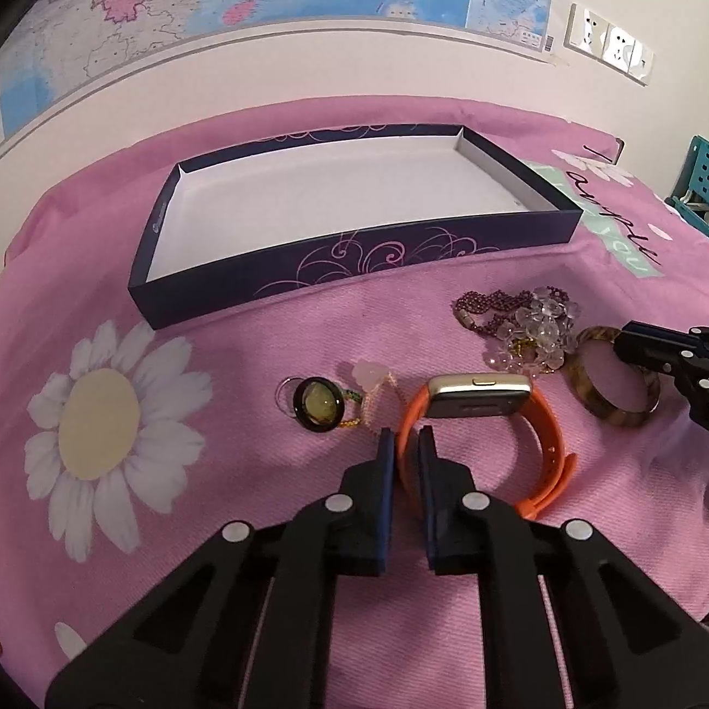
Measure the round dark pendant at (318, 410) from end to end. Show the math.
Actual span ≈ 2.2 cm
Opposite edges: (318, 377), (318, 432)
Span in the image = 432 − 377 = 55 px
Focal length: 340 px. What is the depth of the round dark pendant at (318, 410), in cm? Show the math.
Distance = focal length × actual span / span in the image = 340 × 2.2 / 55 = 13.6 cm
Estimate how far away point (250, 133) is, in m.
0.295
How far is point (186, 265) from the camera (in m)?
0.177
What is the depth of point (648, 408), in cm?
14.6
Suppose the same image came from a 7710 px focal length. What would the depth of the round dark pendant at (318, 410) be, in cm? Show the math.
Distance = focal length × actual span / span in the image = 7710 × 2.2 / 55 = 308.4 cm
